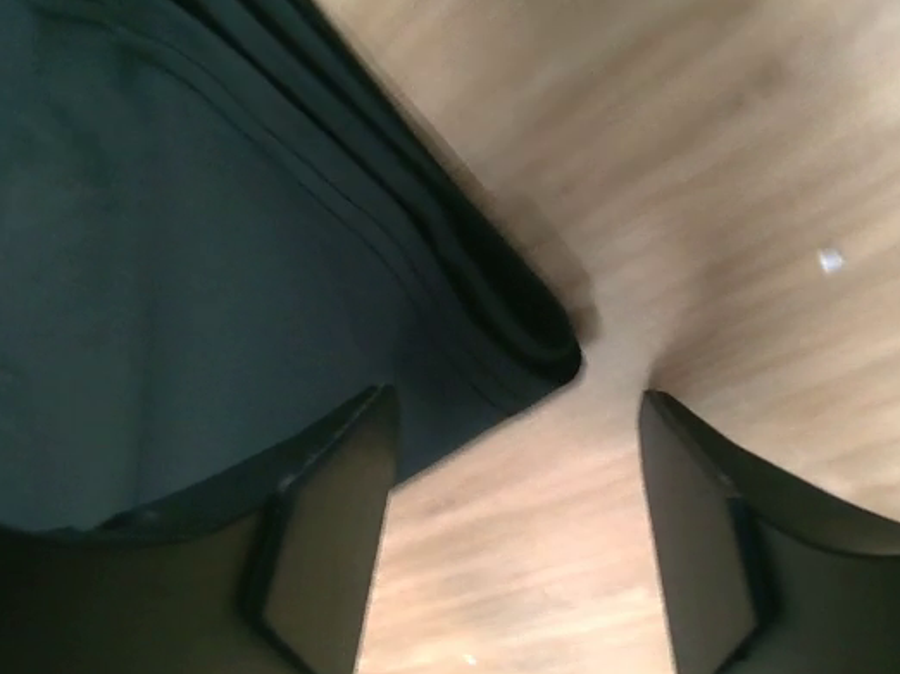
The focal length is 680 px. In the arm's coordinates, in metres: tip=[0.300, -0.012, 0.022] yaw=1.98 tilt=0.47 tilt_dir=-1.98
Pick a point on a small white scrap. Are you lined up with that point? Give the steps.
Small white scrap: pixel (831, 262)
Where the gripper would land: (524, 386)
Offset right in the picture ≈ 0.057 m
Offset up in the picture ≈ 0.038 m
Picture right, in the arm's axes = (cos(yaw), sin(yaw)) = (cos(1.98), sin(1.98)) = (-0.398, 0.917)
Picture up, in the arm's axes = (-sin(yaw), cos(yaw)) = (-0.917, -0.398)
Move = offset right × picture right + offset up × picture up = 0.057 × (-0.398, 0.917) + 0.038 × (-0.917, -0.398) = (-0.058, 0.037) m
Target = tip + move = (0.300, -0.012) + (-0.058, 0.037) = (0.242, 0.025) m
Distance to move = √((-0.058)² + 0.037²) = 0.069 m
Lined up (within 0.02 m)? 0.069 ≥ 0.02, so no
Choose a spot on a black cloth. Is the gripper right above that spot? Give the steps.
Black cloth: pixel (223, 245)
Where the gripper would land: (524, 386)
Offset right in the picture ≈ -0.074 m
Offset up in the picture ≈ 0.026 m
Picture right, in the arm's axes = (cos(yaw), sin(yaw)) = (cos(1.98), sin(1.98)) = (-0.398, 0.917)
Picture up, in the arm's axes = (-sin(yaw), cos(yaw)) = (-0.917, -0.398)
Move = offset right × picture right + offset up × picture up = -0.074 × (-0.398, 0.917) + 0.026 × (-0.917, -0.398) = (0.006, -0.078) m
Target = tip + move = (0.300, -0.012) + (0.006, -0.078) = (0.306, -0.090) m
Distance to move = √(0.006² + (-0.078)²) = 0.078 m
Lined up (within 0.02 m)? 0.078 ≥ 0.02, so no
